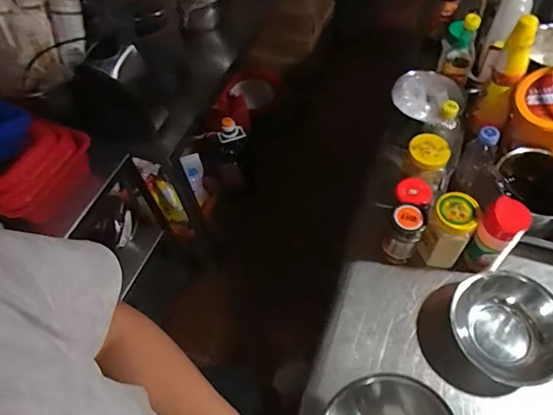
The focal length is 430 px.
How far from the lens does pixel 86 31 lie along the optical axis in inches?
42.31

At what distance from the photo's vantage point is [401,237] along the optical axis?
29.56 inches

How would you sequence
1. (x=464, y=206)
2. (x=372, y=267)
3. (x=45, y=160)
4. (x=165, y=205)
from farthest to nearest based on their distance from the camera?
(x=165, y=205) → (x=45, y=160) → (x=372, y=267) → (x=464, y=206)

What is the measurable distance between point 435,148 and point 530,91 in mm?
257

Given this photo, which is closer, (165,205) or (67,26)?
(67,26)

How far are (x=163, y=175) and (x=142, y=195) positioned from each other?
353 millimetres

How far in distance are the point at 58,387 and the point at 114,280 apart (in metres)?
0.19

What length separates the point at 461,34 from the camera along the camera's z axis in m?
0.92

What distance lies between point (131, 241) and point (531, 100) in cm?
111.4

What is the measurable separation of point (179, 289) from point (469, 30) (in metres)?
1.08

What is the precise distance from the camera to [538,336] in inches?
26.47

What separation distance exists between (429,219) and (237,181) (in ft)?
3.33

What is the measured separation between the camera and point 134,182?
4.069 feet

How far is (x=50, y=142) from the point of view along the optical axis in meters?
0.94

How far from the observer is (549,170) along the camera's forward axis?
87.9cm

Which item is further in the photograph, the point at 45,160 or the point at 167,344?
the point at 45,160

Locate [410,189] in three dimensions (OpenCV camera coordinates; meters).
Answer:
(0.250, -0.034, 0.779)

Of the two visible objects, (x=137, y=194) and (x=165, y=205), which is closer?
(x=137, y=194)

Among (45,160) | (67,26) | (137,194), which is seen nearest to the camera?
(45,160)

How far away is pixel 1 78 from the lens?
110.0cm

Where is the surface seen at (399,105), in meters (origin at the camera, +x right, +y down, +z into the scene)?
(0.264, -0.217, 0.899)

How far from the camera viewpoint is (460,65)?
0.95 metres

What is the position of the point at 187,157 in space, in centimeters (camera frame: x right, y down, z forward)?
(-33.1, -18.6, 160.4)
